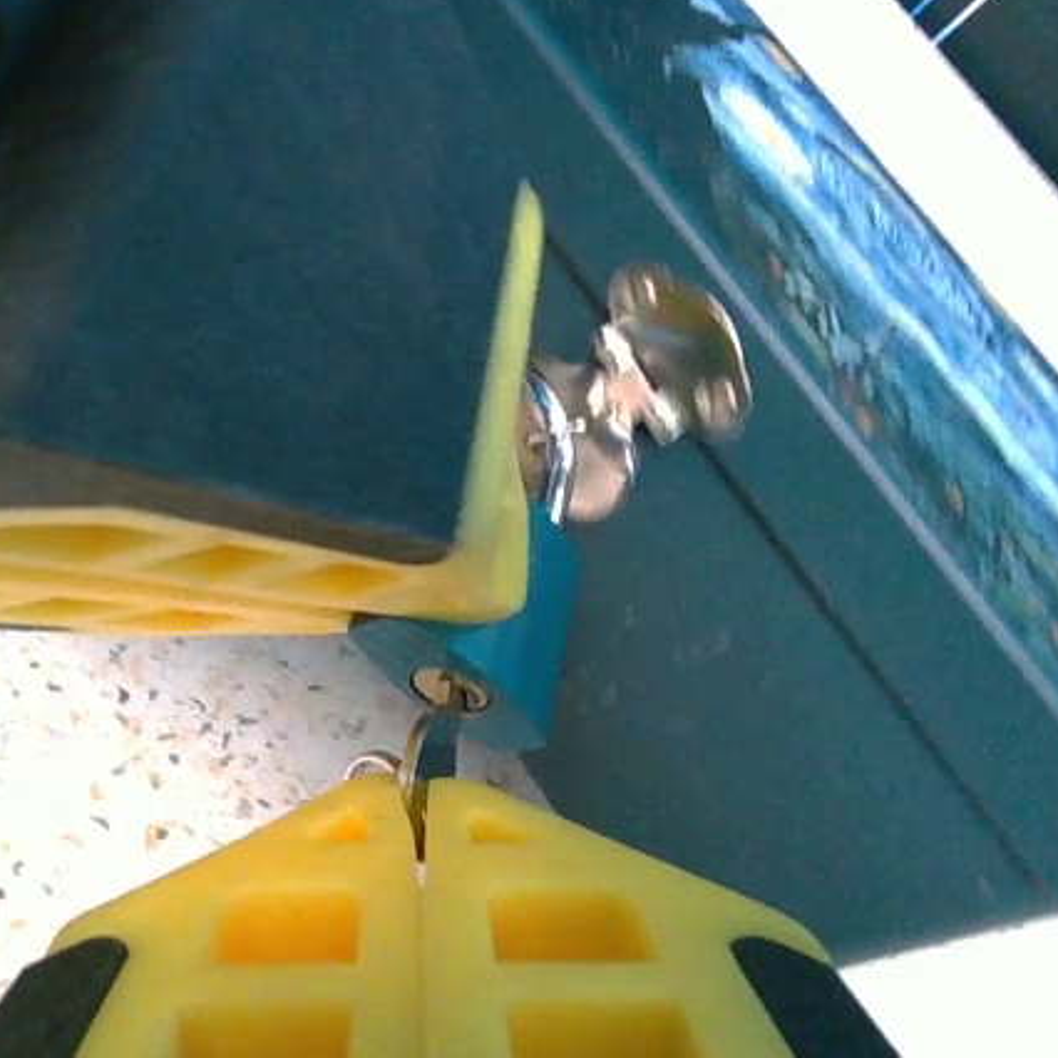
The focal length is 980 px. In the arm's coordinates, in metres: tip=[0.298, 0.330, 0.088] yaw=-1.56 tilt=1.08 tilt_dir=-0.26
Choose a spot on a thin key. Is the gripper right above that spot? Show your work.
Thin key: pixel (428, 741)
Where the gripper would land: (204, 924)
Offset right in the image ≈ 0.000 m
Offset up in the image ≈ 0.009 m
Image right, in the arm's axes = (cos(yaw), sin(yaw)) = (cos(-1.56), sin(-1.56)) = (0.011, -1.000)
Image up, in the arm's axes = (-sin(yaw), cos(yaw)) = (1.000, 0.011)
Move = offset right * image right + offset up * image up = 0.000 * (0.011, -1.000) + 0.009 * (1.000, 0.011) = (0.009, 0.000) m
Target = tip + move = (0.298, 0.330) + (0.009, 0.000) = (0.307, 0.330) m
Length of the move = sqrt(0.009^2 + 0.000^2) = 0.009 m
Lined up (within 0.02 m)? 0.009 < 0.02, so yes
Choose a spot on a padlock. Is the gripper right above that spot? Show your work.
Padlock: pixel (527, 612)
Where the gripper would land: (204, 924)
Offset right in the image ≈ 0.008 m
Offset up in the image ≈ 0.021 m
Image right, in the arm's axes = (cos(yaw), sin(yaw)) = (cos(-1.56), sin(-1.56)) = (0.011, -1.000)
Image up, in the arm's axes = (-sin(yaw), cos(yaw)) = (1.000, 0.011)
Move = offset right * image right + offset up * image up = 0.008 * (0.011, -1.000) + 0.021 * (1.000, 0.011) = (0.021, -0.008) m
Target = tip + move = (0.298, 0.330) + (0.021, -0.008) = (0.319, 0.322) m
Length of the move = sqrt(0.021^2 + (-0.008)^2) = 0.022 m
Lined up (within 0.02 m)? 0.022 >= 0.02, so no
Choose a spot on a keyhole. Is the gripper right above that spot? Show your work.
Keyhole: pixel (453, 689)
Where the gripper would land: (204, 924)
Offset right in the image ≈ 0.002 m
Offset up in the image ≈ 0.014 m
Image right, in the arm's axes = (cos(yaw), sin(yaw)) = (cos(-1.56), sin(-1.56)) = (0.011, -1.000)
Image up, in the arm's axes = (-sin(yaw), cos(yaw)) = (1.000, 0.011)
Move = offset right * image right + offset up * image up = 0.002 * (0.011, -1.000) + 0.014 * (1.000, 0.011) = (0.014, -0.002) m
Target = tip + move = (0.298, 0.330) + (0.014, -0.002) = (0.312, 0.328) m
Length of the move = sqrt(0.014^2 + (-0.002)^2) = 0.014 m
Lined up (within 0.02 m)? 0.014 < 0.02, so yes
